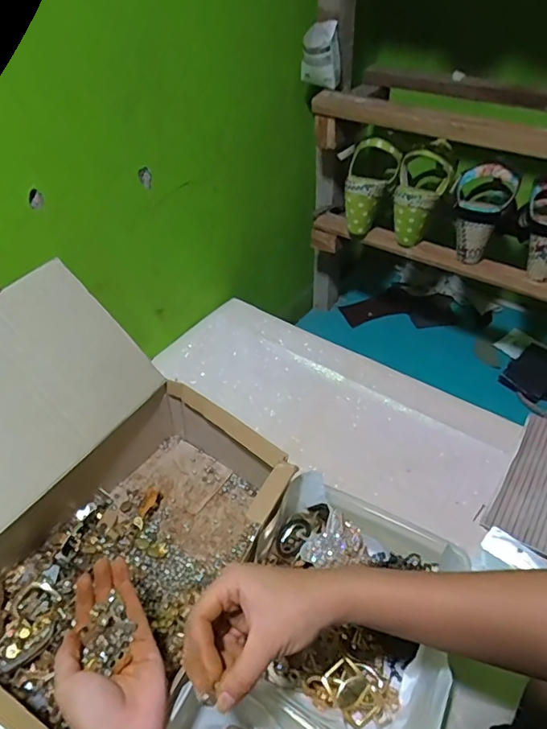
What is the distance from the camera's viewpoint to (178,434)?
2.241 ft

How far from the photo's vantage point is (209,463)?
2.139 feet

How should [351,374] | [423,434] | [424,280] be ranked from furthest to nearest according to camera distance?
[424,280], [351,374], [423,434]

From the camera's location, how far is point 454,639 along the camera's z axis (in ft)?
1.135

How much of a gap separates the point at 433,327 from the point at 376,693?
0.733 meters

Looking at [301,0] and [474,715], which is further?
[301,0]

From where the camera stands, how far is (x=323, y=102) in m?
0.757

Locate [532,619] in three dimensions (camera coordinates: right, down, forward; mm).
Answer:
(169, 167, 330)

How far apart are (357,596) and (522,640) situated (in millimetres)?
108

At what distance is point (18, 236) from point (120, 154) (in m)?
0.167

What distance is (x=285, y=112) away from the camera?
0.862 m

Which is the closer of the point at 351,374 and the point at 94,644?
the point at 94,644

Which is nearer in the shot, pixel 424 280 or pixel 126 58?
pixel 126 58

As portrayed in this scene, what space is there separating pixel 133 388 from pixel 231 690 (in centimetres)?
35.0

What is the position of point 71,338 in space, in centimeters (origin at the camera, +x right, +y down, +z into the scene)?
(-22.7, -2.9, 57.0)

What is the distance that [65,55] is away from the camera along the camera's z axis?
0.565 m

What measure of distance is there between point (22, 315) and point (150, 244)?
8.41 inches

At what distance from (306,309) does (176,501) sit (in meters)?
0.607

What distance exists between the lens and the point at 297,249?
105.7 cm

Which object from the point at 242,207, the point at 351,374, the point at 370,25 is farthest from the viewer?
the point at 370,25

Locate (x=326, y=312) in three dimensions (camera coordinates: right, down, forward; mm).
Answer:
(114, -111, 1081)

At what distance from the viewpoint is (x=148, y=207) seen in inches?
26.25

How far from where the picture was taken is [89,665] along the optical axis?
1.282 feet
